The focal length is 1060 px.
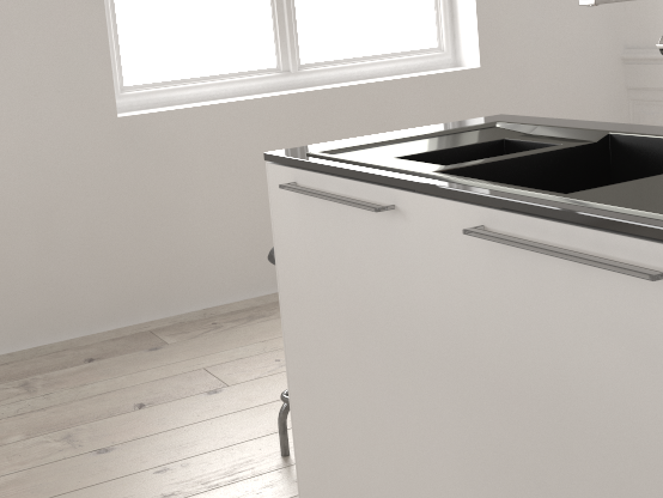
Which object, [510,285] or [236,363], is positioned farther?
[236,363]

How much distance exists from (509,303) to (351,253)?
18.0 inches

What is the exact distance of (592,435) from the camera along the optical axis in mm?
1477

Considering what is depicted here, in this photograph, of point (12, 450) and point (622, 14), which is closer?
point (12, 450)

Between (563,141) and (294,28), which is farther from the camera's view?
(294,28)

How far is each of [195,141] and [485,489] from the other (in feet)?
8.99

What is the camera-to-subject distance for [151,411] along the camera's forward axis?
3.29 meters

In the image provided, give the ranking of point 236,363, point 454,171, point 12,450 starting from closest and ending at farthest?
point 454,171 → point 12,450 → point 236,363

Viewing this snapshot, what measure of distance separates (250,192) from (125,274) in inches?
24.6

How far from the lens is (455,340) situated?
1726mm

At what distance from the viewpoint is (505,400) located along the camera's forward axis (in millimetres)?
1638

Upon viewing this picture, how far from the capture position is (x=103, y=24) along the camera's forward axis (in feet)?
13.0

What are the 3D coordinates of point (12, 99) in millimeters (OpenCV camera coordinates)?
(-1187, -552, 3845)

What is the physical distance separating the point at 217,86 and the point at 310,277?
2419 mm

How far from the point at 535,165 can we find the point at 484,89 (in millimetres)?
2986

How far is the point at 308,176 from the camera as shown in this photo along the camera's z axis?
2.07 metres

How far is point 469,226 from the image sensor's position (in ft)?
5.35

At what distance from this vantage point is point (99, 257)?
4116 mm

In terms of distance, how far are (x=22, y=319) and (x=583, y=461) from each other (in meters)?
2.92

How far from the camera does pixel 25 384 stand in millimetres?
3611

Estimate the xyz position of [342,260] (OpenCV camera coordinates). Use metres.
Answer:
(0.02, 0.02, 2.01)

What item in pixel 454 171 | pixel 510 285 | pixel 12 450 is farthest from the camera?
pixel 12 450

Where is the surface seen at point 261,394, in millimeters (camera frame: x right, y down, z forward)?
(-220, 450, 3354)
